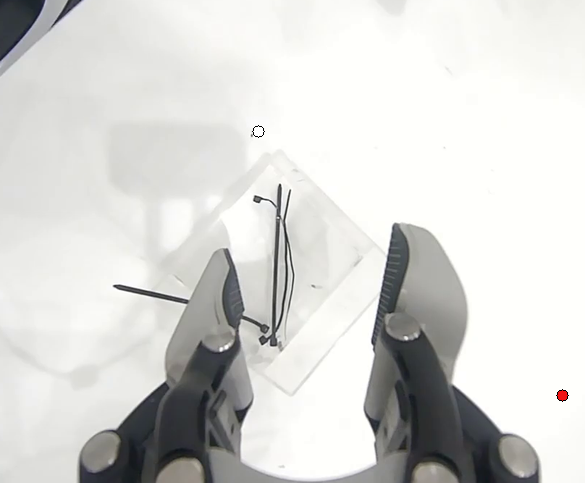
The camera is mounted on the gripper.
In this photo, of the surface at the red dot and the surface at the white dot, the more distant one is the surface at the red dot.
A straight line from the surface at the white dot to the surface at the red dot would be 34.2 cm long.
